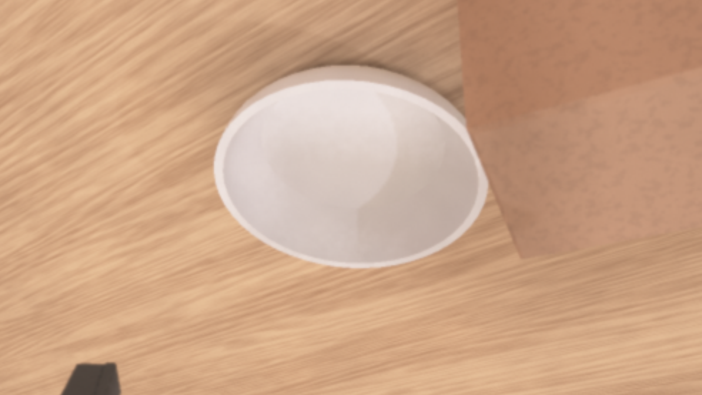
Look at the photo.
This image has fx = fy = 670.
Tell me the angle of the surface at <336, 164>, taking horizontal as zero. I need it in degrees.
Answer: approximately 0 degrees
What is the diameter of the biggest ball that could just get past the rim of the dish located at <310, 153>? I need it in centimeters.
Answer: approximately 9.8 centimetres
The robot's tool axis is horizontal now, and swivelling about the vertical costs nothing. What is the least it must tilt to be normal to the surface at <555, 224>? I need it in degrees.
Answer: approximately 90 degrees
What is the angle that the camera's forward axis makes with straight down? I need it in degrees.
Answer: approximately 48 degrees
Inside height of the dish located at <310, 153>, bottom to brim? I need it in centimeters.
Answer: approximately 2.2 centimetres
